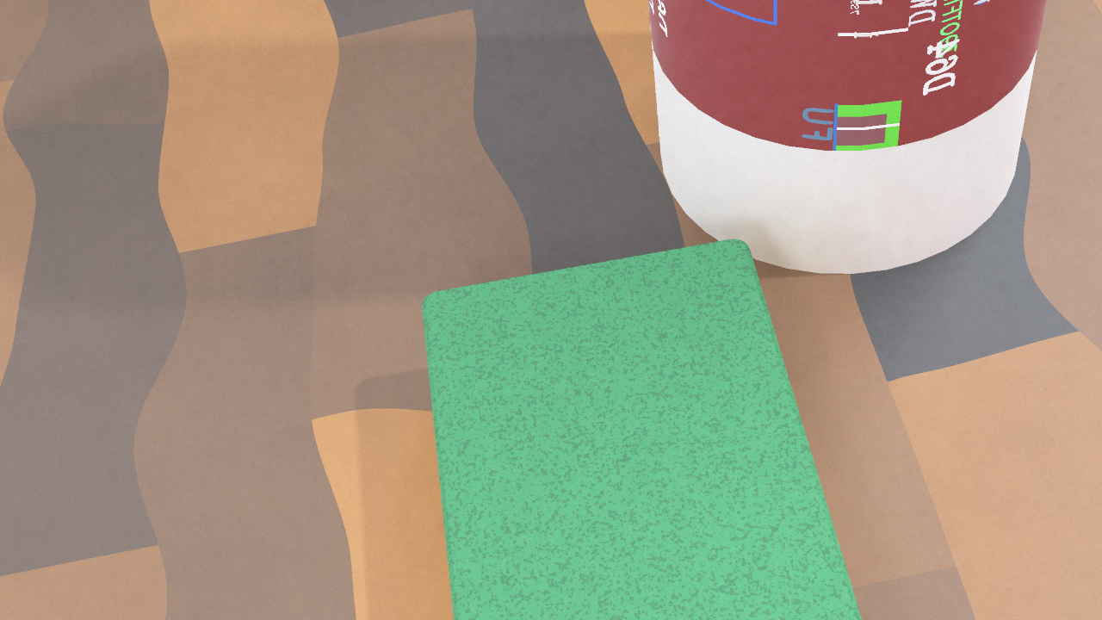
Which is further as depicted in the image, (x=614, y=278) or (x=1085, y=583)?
(x=614, y=278)

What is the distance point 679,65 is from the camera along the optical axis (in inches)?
12.76

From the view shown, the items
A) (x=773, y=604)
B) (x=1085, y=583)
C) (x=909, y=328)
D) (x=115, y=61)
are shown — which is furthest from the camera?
(x=115, y=61)

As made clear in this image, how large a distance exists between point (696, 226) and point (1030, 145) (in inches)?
3.35

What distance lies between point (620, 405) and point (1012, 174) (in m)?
0.127

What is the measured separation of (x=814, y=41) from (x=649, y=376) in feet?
0.243

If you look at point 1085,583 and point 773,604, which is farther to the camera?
point 1085,583

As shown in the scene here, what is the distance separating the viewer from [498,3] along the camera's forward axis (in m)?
0.422

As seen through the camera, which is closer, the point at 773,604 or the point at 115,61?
the point at 773,604

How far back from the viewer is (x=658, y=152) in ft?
1.236

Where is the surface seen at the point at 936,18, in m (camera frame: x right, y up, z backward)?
(0.075, 0.057, -0.288)

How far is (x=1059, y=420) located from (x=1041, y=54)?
116 millimetres

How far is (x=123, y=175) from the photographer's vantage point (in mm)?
394

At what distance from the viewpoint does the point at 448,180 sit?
0.379m

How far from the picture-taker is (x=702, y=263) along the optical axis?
0.312m

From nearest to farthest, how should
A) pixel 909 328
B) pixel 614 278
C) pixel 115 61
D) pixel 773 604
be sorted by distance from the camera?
1. pixel 773 604
2. pixel 614 278
3. pixel 909 328
4. pixel 115 61

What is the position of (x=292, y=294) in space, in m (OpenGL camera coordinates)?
(-0.063, 0.004, -0.360)

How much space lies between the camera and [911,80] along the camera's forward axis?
0.299 meters

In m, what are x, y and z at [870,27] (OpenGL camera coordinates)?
(0.062, 0.055, -0.288)

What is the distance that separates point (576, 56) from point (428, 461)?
0.440ft

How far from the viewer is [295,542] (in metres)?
0.315

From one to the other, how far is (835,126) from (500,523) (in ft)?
0.358

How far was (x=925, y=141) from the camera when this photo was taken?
0.314 meters
